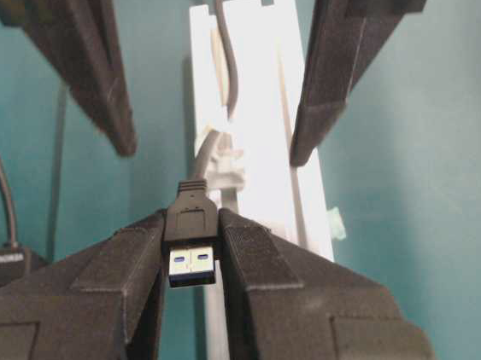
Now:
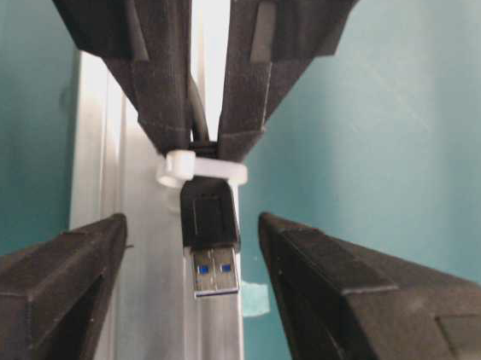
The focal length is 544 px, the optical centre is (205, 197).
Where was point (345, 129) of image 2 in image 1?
[430, 253]
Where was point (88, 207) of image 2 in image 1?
[220, 347]
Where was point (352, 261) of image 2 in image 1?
on the gripper
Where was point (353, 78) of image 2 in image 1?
[432, 205]
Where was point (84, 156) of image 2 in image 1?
[212, 302]
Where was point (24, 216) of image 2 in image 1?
[163, 350]
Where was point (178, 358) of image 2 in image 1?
out of view
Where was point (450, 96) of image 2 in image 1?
out of view
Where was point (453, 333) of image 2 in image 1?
on the gripper
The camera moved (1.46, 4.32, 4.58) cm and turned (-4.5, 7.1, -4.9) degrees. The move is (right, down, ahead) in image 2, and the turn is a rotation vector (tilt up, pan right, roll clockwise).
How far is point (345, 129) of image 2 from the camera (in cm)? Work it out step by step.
In image 1: (430, 253)
Lens distortion: small
With the camera's turn undone = (430, 253) rotated by (4.5, -7.1, 4.9) degrees = (350, 224)
Shift in y = 224 - 129 = 95 px
Pixels from centre = 224 - 197 = 27 px
Depth = (focal length * move down - pixels from centre * move ahead) / shift = (544 * 4.32 - 27 * 4.58) / 95 = (2350.08 - 123.66) / 95 = 2226.42 / 95 = 23.4 cm
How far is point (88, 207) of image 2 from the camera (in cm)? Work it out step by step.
In image 1: (220, 347)
Lens distortion: small
With the camera's turn undone = (220, 347) rotated by (4.5, -7.1, 4.9) degrees = (142, 300)
Shift in y = 300 - 207 = 93 px
Pixels from centre = 300 - 197 = 103 px
Depth = (focal length * move down - pixels from centre * move ahead) / shift = (544 * 4.32 - 103 * 4.58) / 93 = (2350.08 - 471.74) / 93 = 1878.34 / 93 = 20.2 cm
